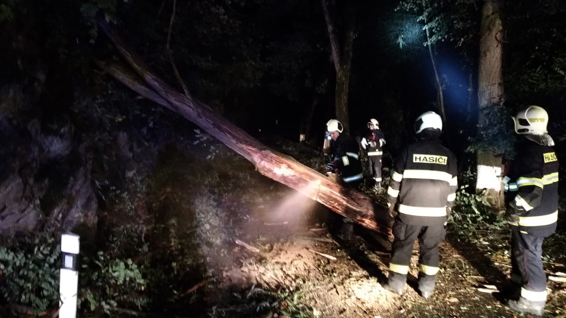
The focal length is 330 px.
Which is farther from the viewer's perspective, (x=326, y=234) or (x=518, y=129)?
(x=326, y=234)

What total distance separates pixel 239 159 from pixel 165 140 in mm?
2605

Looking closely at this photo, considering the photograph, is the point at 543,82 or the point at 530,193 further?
the point at 543,82

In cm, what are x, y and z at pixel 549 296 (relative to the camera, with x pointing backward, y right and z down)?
(-377, 306, 158)

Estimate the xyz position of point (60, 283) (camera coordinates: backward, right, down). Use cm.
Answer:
(-249, -168, 94)

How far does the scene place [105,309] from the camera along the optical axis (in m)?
3.30

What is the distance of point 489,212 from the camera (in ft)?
20.6

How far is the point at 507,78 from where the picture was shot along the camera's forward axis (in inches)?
322

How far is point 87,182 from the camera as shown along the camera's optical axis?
4.72 meters

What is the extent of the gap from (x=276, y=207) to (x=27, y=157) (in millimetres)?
4167

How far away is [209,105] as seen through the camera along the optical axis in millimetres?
6469

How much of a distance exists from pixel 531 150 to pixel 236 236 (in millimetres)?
3914

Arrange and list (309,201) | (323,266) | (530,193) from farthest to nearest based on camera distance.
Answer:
(309,201)
(323,266)
(530,193)

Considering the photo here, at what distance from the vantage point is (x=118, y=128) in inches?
217

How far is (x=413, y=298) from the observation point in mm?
3795

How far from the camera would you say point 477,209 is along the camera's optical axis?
635 cm

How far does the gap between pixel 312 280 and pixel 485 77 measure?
5.57 m

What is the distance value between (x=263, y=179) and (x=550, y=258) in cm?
589

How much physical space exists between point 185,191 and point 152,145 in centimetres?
110

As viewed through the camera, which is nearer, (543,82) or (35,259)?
(35,259)

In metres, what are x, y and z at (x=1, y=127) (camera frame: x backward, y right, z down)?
(-3.62, -3.10, -0.35)

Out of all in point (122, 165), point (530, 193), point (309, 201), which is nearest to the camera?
point (530, 193)

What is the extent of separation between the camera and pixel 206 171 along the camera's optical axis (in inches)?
296
